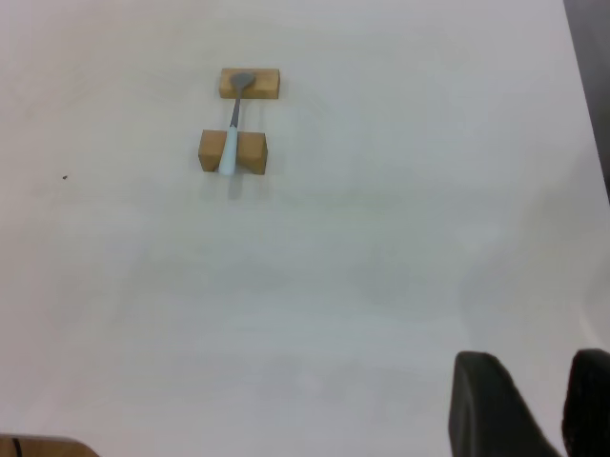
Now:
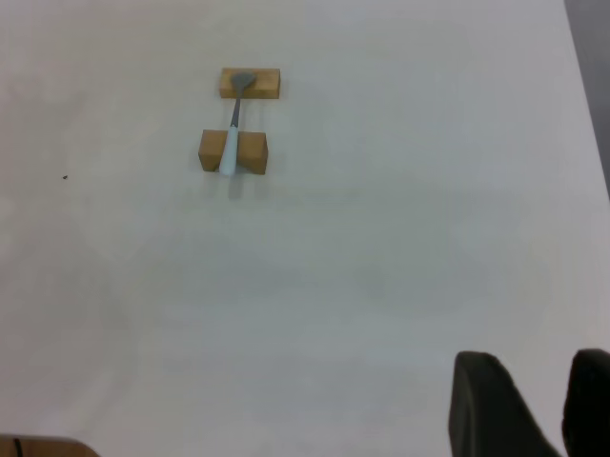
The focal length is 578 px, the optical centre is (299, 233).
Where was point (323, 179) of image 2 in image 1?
[322, 179]
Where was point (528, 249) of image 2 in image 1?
[527, 249]
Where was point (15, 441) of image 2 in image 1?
[14, 441]
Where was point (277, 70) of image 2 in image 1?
[277, 71]
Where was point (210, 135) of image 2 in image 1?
[209, 135]
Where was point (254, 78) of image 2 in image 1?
[253, 78]
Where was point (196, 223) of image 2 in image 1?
[196, 223]
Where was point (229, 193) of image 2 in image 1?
[228, 193]
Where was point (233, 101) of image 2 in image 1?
[232, 101]
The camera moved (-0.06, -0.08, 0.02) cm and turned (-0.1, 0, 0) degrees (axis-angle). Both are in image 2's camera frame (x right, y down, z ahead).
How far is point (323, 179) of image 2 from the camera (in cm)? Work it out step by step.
Same point in image 1: (322, 179)
Lens distortion: small
Without the rotation = (322, 179) rotated by (0.1, 0, 0) degrees = (322, 178)
Disparity in x = 322 - 323 = -1 px, too small to triangulate
Estimated depth ≈ 56.7 cm
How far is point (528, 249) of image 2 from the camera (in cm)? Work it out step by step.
Same point in image 1: (527, 249)
Lens distortion: small
Without the rotation = (527, 249) rotated by (0.1, 0, 0) degrees = (527, 248)
Disparity in x = 527 - 528 = -1 px, too small to triangulate
Estimated depth ≈ 52.2 cm
